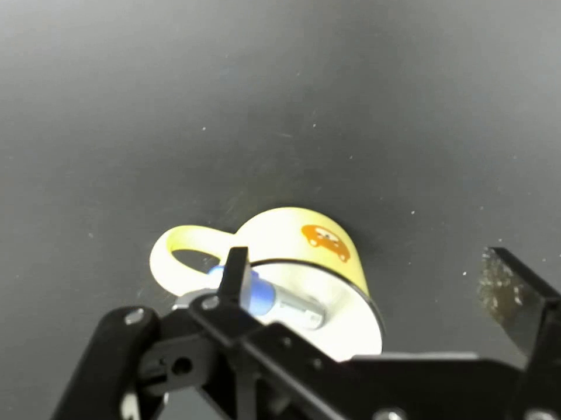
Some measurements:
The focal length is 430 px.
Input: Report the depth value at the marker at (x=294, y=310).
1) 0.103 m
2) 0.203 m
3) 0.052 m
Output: 2
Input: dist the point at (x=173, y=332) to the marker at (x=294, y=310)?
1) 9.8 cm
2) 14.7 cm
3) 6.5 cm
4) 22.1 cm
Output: 1
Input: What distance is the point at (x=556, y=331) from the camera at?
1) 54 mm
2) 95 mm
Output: 2
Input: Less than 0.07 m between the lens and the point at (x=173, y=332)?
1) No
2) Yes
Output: 1
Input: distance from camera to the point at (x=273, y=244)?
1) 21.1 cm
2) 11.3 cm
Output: 1
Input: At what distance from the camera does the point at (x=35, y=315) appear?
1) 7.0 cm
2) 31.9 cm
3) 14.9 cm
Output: 2
